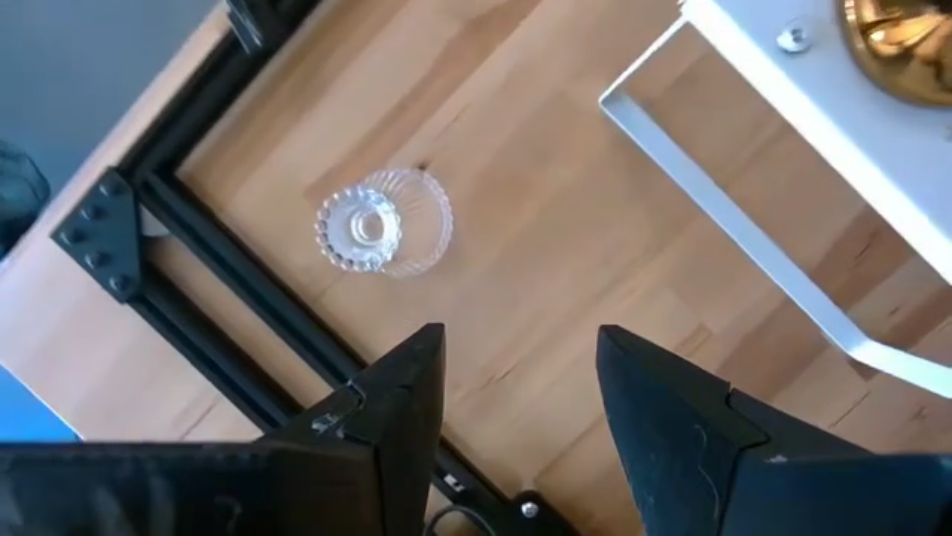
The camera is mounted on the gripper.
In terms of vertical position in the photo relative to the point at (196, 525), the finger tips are further up.
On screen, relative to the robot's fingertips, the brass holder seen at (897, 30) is higher.
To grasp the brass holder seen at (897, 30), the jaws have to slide right.
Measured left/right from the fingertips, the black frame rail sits 0.25 m to the left.
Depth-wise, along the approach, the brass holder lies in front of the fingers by 0.05 m.
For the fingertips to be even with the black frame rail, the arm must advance 0.19 m.
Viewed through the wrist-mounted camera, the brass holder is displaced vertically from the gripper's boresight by 0.07 m up.
